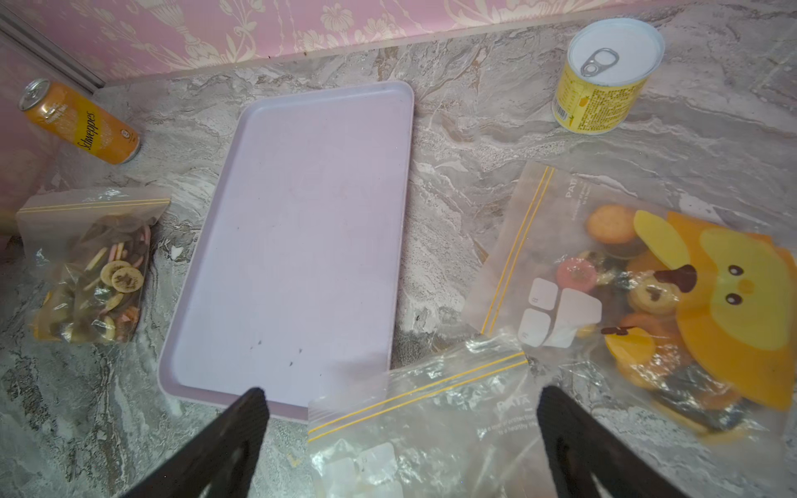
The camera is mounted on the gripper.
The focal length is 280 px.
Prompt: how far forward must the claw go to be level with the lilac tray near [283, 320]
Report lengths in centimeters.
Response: 17.7 cm

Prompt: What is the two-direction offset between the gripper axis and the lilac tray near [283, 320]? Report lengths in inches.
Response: 5.1 in to the left; 4.7 in down

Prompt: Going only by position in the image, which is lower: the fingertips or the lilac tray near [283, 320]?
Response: the fingertips

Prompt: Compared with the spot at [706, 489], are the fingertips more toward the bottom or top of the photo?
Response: top

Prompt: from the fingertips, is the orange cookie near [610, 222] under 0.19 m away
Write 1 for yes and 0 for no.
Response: 0

